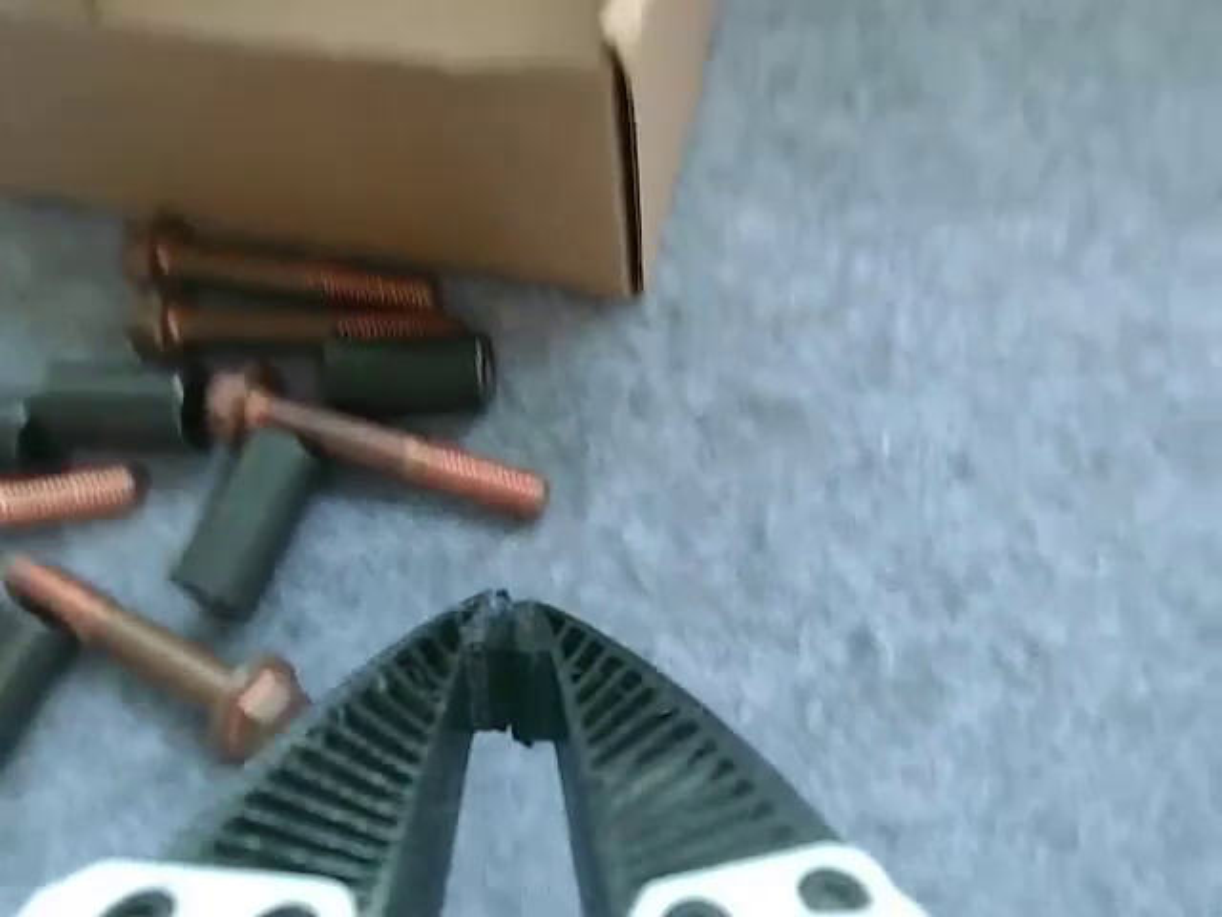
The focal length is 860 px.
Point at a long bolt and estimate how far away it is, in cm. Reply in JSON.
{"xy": [373, 446], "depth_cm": 18.5}
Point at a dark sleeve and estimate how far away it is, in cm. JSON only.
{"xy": [241, 518], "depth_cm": 17.4}
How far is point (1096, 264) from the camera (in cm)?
19.4
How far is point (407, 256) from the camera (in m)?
0.204
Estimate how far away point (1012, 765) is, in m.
0.155
